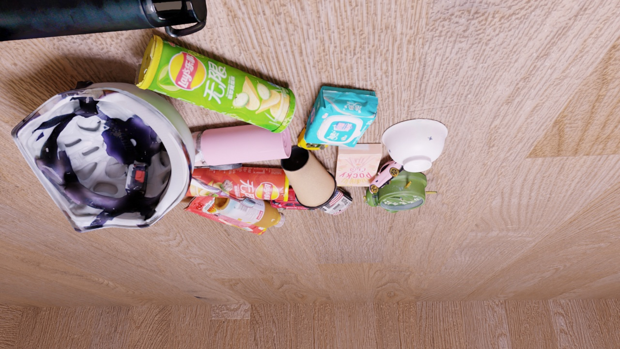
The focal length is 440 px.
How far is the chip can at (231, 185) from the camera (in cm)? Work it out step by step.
Edges: (191, 180), (289, 184)
Physical span across the line of sight ≈ 20.5 cm
Span in the image = sqrt((289 - 191)^2 + (184 - 180)^2) = 98 px
Depth = focal length * physical span / span in the image = 440 * 20.5 / 98 = 92.0 cm
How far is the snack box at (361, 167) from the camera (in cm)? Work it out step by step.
Edges: (336, 164), (379, 164)
Physical span across the line of sight ≈ 8.9 cm
Span in the image = 379 - 336 = 43 px
Depth = focal length * physical span / span in the image = 440 * 8.9 / 43 = 91.1 cm
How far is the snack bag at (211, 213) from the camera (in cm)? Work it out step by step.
Edges: (189, 202), (266, 229)
Physical span across the line of sight ≈ 20.1 cm
Span in the image = sqrt((266 - 189)^2 + (229 - 202)^2) = 82 px
Depth = focal length * physical span / span in the image = 440 * 20.1 / 82 = 107.9 cm
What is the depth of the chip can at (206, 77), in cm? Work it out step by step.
Edges: (142, 59), (292, 119)
Physical span across the line of sight ≈ 22.8 cm
Span in the image = sqrt((292 - 142)^2 + (119 - 59)^2) = 162 px
Depth = focal length * physical span / span in the image = 440 * 22.8 / 162 = 61.9 cm
